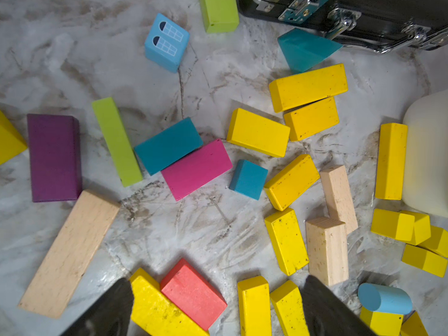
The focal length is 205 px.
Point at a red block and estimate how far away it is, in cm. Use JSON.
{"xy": [193, 292], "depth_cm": 18.4}
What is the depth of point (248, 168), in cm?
19.6
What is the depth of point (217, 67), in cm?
19.8
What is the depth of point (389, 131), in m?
0.255
